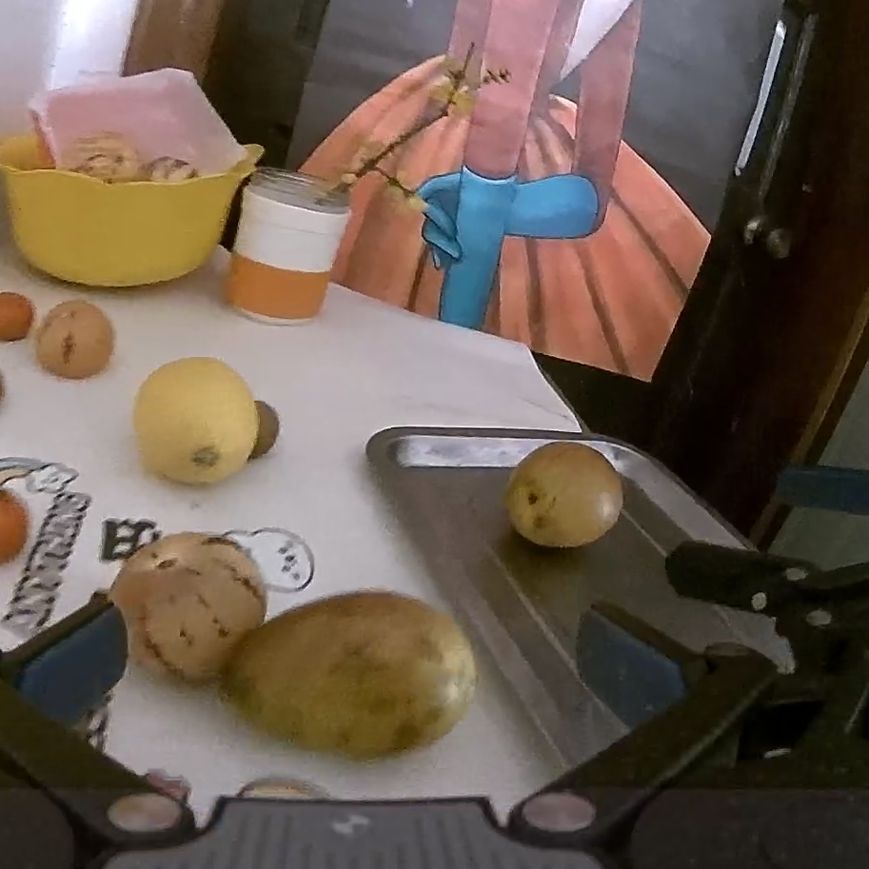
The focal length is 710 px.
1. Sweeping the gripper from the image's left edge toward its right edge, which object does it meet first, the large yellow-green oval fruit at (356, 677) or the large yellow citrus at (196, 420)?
the large yellow citrus
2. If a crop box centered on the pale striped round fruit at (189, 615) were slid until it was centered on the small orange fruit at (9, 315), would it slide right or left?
left
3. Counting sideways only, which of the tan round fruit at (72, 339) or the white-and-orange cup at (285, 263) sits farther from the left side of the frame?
the white-and-orange cup
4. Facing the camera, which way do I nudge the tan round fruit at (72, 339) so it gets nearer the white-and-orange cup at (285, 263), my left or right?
left
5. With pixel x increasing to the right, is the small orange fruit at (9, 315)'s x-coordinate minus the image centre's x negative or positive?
negative
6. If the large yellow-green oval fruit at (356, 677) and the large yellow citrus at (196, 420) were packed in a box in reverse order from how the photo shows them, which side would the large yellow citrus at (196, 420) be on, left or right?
right
